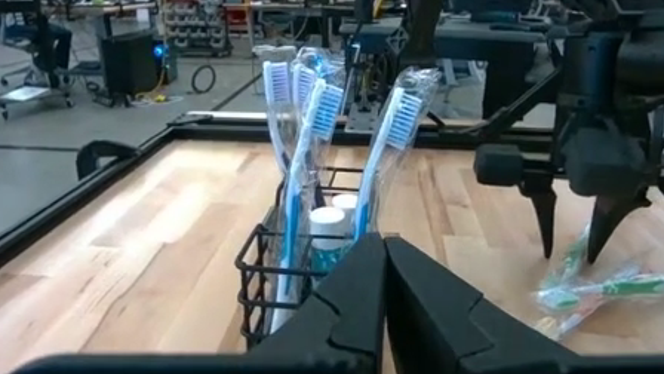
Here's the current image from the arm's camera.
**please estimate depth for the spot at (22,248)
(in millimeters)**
429 mm

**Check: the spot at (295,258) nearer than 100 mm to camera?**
no

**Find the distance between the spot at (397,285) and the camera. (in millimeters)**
86 mm

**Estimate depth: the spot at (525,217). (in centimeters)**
50.8 cm

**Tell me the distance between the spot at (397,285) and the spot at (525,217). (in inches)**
18.3 in

